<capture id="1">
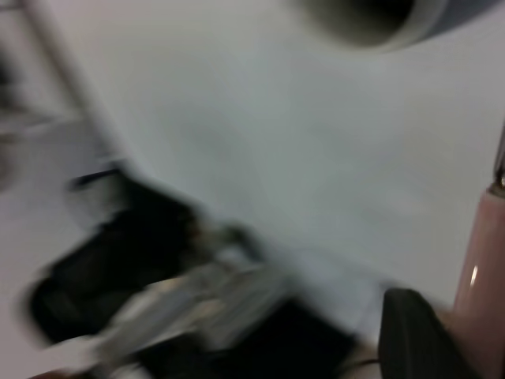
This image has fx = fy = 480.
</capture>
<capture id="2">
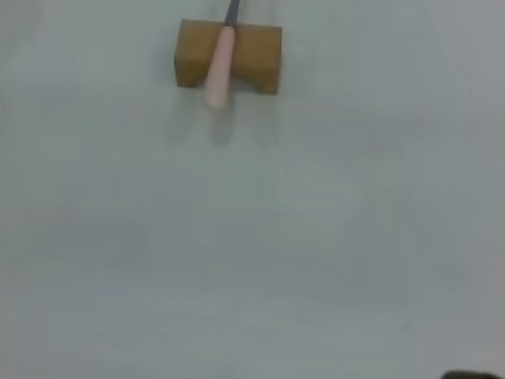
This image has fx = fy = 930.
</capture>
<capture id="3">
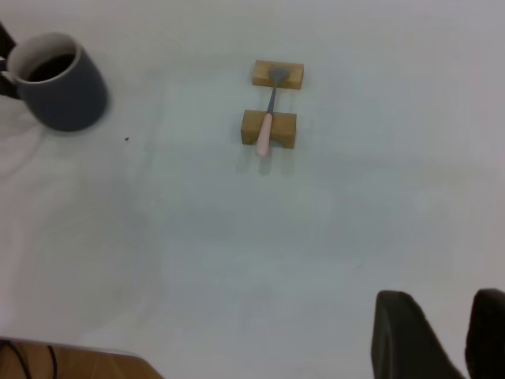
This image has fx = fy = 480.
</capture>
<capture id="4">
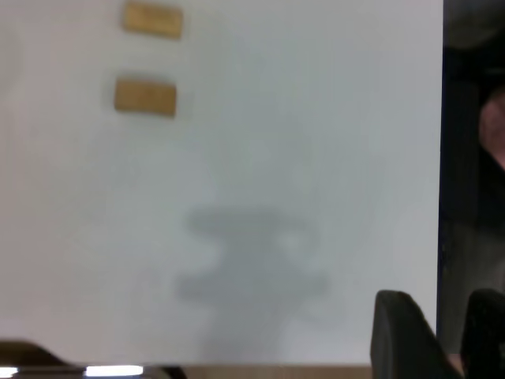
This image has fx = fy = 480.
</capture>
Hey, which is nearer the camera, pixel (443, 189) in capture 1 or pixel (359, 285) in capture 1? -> Pixel (443, 189) in capture 1 is closer to the camera.
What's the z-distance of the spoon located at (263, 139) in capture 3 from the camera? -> Looks like 0.528 metres.
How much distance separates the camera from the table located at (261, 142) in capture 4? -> Maybe 0.544 metres.
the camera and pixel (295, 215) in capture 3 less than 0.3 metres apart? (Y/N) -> N
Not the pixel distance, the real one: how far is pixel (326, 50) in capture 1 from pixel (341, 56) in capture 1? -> 0.014 metres or so.
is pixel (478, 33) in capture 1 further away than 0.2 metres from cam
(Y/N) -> Y
